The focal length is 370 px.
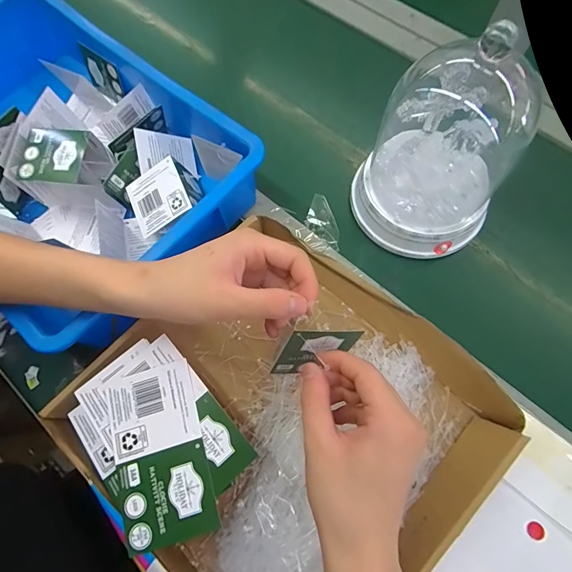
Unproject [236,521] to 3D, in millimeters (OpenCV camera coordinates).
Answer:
(-43, 203, 315)

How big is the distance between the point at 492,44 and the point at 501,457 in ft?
0.983

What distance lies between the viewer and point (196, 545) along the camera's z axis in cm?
32.3

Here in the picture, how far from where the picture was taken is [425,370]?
35.1 cm

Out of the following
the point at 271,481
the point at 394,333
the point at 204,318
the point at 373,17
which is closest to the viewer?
the point at 204,318

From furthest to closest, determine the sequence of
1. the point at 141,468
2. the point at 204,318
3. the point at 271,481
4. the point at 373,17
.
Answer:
the point at 373,17, the point at 271,481, the point at 141,468, the point at 204,318

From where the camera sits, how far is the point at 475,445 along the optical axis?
1.036ft

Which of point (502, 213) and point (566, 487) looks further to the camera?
point (502, 213)

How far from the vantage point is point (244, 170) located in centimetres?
34.8

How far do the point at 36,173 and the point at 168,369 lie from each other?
0.265 meters

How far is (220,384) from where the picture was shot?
1.201ft

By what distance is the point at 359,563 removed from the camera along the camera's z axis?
0.209 metres

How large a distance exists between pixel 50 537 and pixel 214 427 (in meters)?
0.237

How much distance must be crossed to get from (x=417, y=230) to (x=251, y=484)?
0.295 meters

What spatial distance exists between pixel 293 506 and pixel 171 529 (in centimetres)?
10.0

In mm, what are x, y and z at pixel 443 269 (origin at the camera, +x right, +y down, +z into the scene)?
(355, -37, 823)

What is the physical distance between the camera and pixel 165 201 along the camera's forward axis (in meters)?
0.381

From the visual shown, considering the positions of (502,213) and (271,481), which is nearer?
(271,481)

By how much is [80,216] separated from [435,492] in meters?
0.478

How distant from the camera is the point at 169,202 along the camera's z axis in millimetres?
376

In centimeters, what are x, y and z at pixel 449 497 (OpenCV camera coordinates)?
(13.2, 17.0, 29.5)

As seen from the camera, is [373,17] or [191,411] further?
[373,17]

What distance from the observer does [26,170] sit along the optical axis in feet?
1.271
